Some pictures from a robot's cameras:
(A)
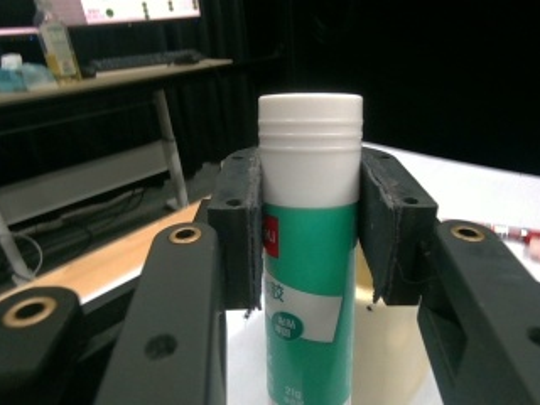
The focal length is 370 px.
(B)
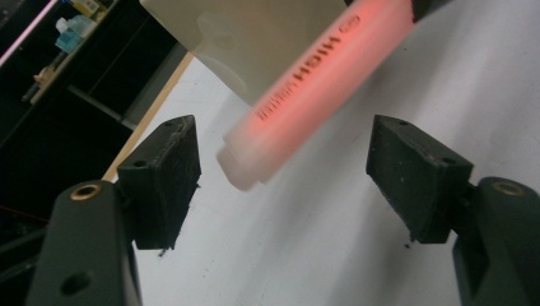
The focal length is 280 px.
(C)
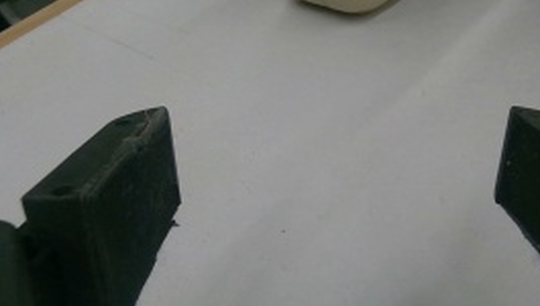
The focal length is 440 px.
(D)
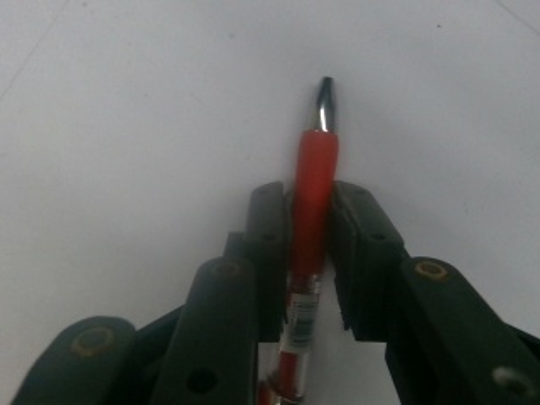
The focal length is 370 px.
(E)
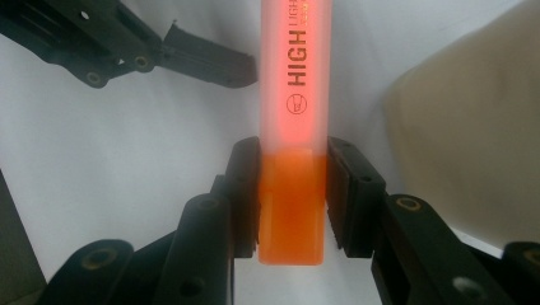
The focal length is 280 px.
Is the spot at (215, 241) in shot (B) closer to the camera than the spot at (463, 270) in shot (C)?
No.
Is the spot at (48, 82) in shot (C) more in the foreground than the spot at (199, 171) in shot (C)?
No.
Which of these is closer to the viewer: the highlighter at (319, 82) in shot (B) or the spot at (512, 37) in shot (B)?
highlighter at (319, 82) in shot (B)
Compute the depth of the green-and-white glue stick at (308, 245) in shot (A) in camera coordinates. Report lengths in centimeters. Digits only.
9.5
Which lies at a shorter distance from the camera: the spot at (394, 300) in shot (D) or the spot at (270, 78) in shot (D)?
spot at (394, 300) in shot (D)
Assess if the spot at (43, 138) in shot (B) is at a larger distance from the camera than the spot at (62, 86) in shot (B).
Yes.
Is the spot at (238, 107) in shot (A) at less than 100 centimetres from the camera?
No.
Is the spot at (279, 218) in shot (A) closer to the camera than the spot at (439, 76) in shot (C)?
Yes.
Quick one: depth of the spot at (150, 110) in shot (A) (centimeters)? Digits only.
172.7
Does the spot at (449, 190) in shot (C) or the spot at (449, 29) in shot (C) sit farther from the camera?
spot at (449, 29) in shot (C)
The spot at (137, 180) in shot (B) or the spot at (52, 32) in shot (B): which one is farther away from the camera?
spot at (52, 32) in shot (B)
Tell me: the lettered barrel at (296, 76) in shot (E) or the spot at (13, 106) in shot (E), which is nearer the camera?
lettered barrel at (296, 76) in shot (E)
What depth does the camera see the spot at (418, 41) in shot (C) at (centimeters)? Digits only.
22.5
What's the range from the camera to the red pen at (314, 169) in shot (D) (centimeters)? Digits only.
8.9
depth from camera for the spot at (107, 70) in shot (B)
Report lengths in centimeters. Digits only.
139.9
